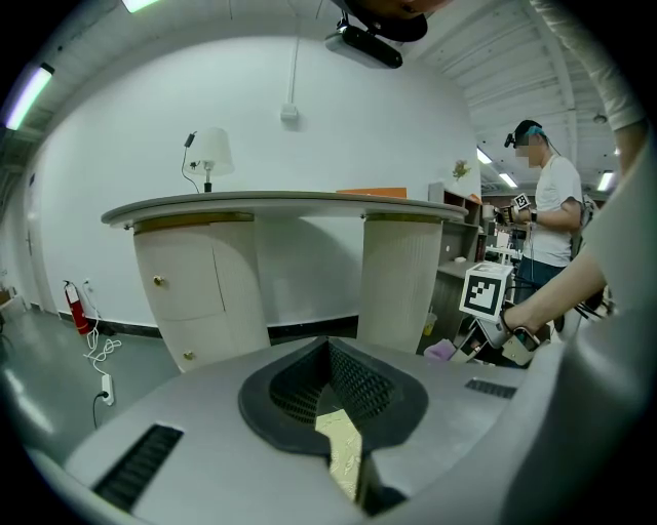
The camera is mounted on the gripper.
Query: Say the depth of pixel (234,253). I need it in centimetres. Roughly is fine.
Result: Around 37 cm.
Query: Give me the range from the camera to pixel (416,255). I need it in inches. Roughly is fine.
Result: It's 17 in away.
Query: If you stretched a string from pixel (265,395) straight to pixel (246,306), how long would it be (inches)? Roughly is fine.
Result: About 18 in apart.
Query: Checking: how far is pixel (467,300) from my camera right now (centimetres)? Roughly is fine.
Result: It's about 19 cm away.
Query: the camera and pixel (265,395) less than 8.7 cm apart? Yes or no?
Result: Yes
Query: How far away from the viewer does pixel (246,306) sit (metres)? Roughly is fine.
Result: Roughly 0.43 m.
